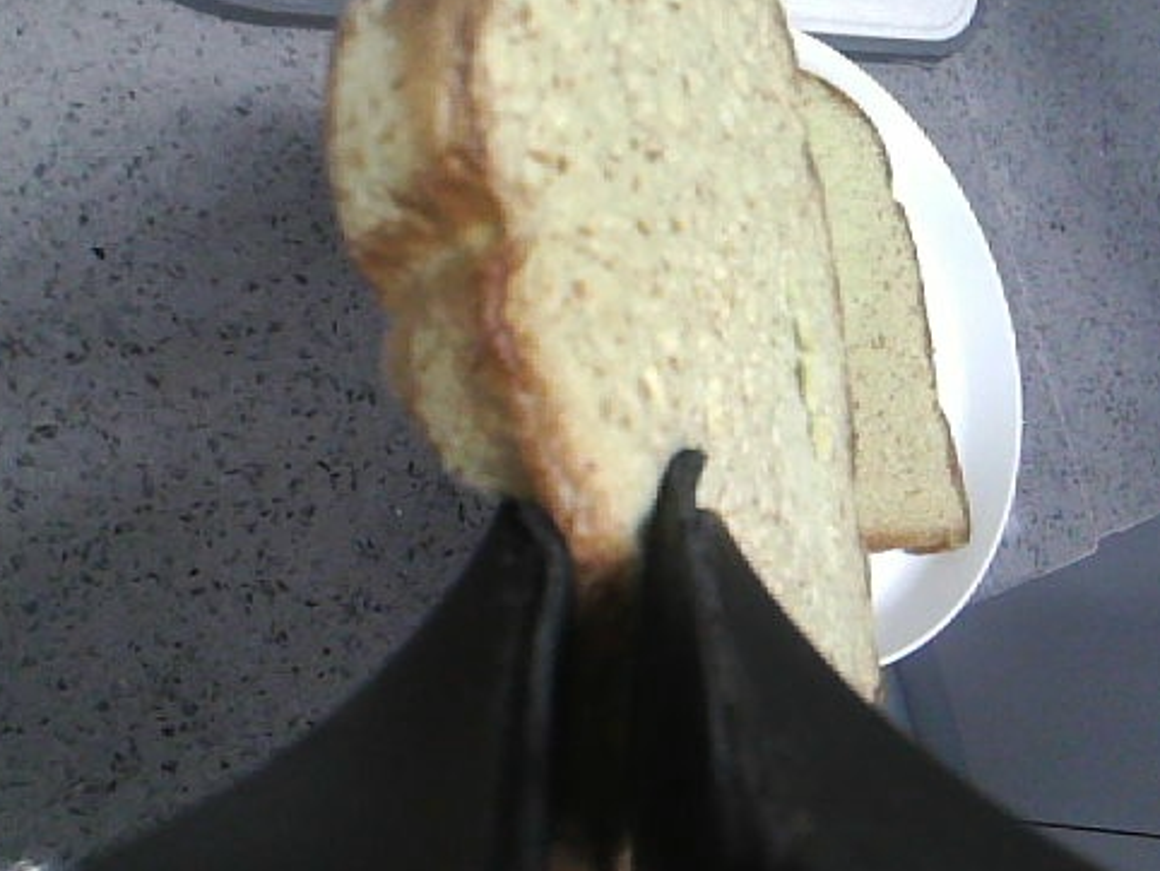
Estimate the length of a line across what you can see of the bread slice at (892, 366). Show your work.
Physical span ≈ 13.0 cm
Opposite edges: (857, 107), (918, 550)
Apparent span = sqrt((918 - 857)^2 + (550 - 107)^2) = 447 px
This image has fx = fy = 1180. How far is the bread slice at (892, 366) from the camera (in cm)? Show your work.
Distance = focal length * physical span / apparent span = 1180 * 13.0 / 447 = 34.3 cm
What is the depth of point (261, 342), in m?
0.255
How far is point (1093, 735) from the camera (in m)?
1.184
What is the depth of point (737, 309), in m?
0.137
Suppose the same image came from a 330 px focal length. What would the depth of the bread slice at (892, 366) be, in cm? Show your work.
Distance = focal length * physical span / apparent span = 330 * 13.0 / 447 = 9.6 cm
